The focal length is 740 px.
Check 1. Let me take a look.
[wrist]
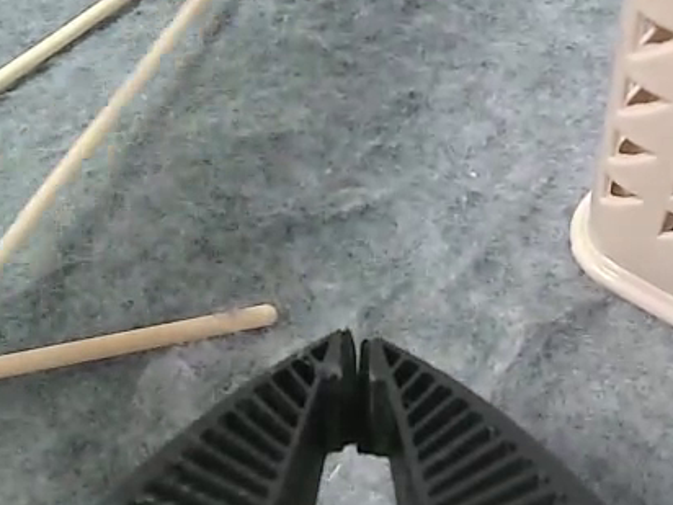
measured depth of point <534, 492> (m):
0.093
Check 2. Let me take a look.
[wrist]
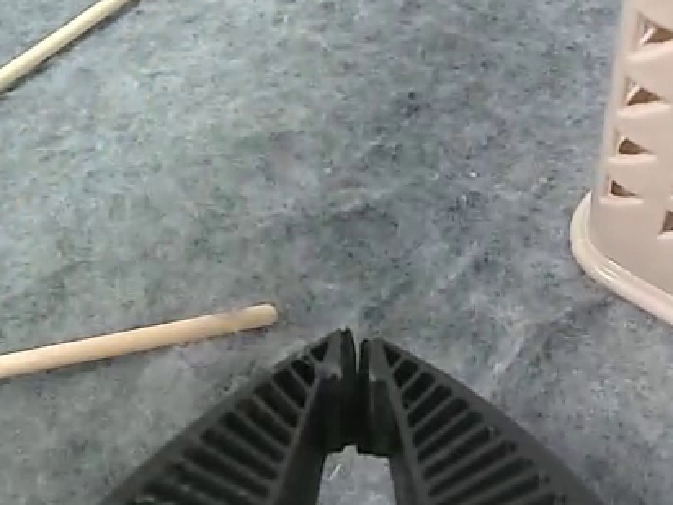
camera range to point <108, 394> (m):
0.196
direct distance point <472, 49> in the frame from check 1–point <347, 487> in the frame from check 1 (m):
0.141
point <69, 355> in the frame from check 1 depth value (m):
0.202
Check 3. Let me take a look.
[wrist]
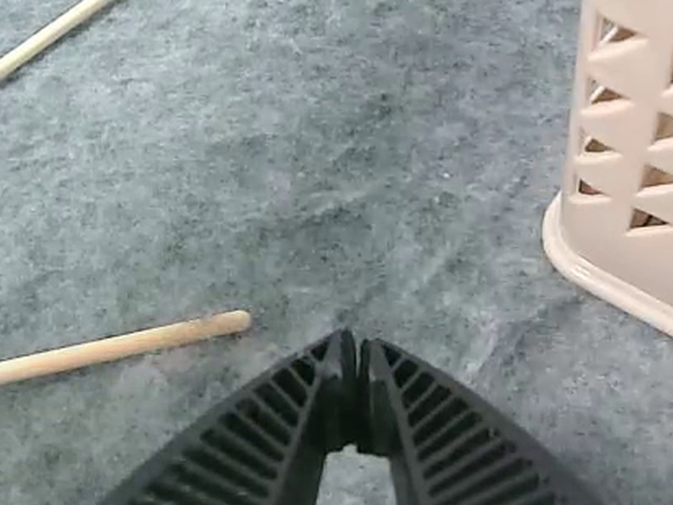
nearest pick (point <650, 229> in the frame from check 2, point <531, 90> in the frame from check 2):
point <650, 229> in the frame from check 2
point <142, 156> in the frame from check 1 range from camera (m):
0.234
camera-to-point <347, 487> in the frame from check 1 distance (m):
0.173
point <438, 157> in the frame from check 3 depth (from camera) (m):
0.215
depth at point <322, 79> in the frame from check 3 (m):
0.239
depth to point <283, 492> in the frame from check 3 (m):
0.096
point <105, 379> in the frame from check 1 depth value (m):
0.198
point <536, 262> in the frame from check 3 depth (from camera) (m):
0.193
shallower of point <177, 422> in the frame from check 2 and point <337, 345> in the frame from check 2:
point <337, 345> in the frame from check 2
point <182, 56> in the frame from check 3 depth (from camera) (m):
0.254
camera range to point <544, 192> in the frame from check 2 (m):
0.204
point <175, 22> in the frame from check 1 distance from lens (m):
0.264
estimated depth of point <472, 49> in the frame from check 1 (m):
0.235
